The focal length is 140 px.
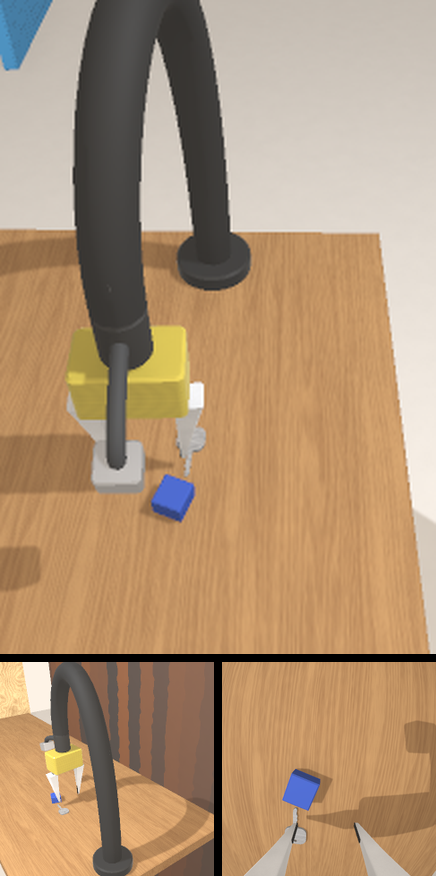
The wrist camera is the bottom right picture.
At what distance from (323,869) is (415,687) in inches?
11.42

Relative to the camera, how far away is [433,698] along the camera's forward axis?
135 millimetres

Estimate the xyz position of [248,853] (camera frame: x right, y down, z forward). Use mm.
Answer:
(-132, 139, 177)

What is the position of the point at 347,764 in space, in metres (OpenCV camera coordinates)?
(0.020, -0.005, 0.150)

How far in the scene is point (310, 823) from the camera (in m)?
0.165

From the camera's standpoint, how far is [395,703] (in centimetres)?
13.7

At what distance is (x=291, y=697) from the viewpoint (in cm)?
13.3

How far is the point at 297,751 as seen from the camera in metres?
0.146

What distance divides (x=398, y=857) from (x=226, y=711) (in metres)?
0.333

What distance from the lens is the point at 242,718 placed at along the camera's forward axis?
5.29 inches

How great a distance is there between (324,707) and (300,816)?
12.8cm

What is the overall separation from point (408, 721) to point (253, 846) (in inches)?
10.74

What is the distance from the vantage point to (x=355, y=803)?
0.528 feet

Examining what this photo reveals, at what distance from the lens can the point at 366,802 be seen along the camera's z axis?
16.1 cm

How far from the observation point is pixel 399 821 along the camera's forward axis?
0.559 ft

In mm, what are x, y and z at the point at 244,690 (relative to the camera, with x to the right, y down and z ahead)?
(-98, -91, 127)
